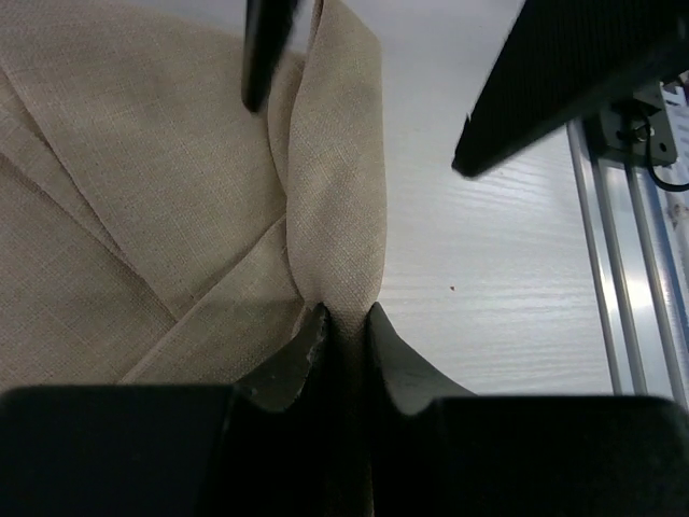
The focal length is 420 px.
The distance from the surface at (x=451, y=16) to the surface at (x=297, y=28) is 96 mm.
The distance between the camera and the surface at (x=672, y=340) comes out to 232 mm.
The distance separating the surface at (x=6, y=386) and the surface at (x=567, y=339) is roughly 219 mm.
